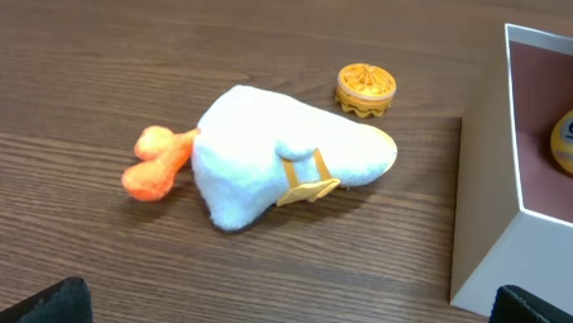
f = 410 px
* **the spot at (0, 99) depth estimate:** 34.4 cm
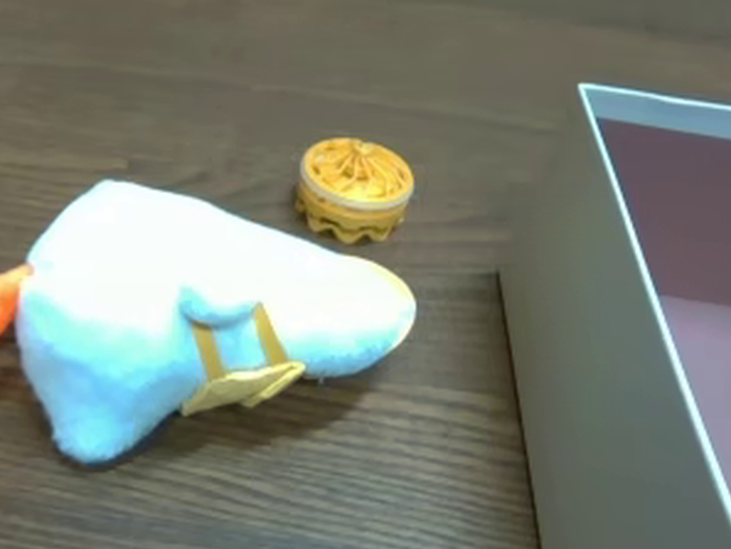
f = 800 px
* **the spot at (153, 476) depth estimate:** 25.3 cm
